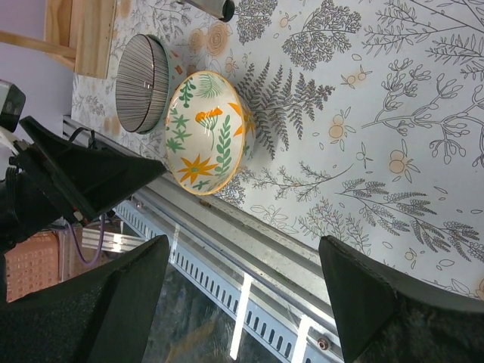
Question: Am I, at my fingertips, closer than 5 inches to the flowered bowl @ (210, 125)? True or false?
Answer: false

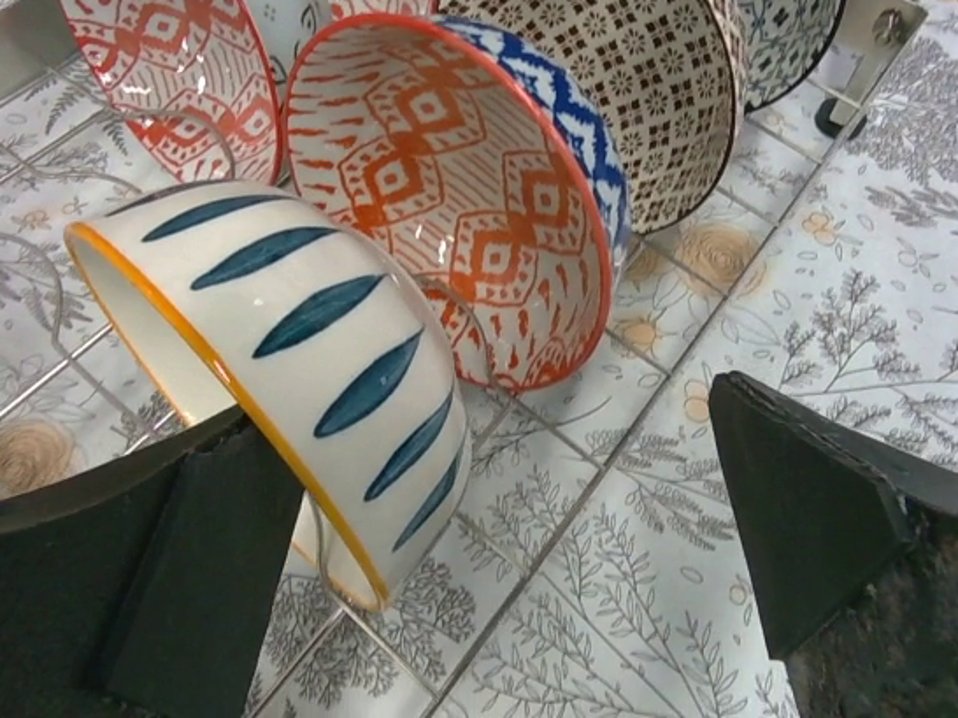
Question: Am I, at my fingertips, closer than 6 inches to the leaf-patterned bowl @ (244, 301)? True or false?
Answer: true

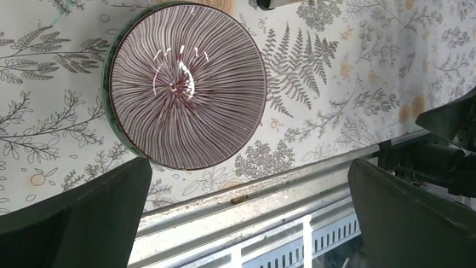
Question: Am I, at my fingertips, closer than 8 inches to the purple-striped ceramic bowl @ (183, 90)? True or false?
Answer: true

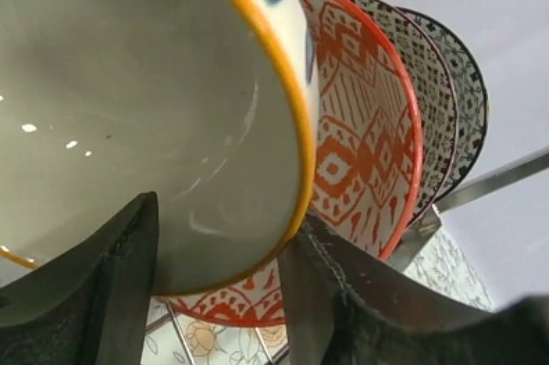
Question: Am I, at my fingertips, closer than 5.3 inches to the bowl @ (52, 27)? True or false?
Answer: true

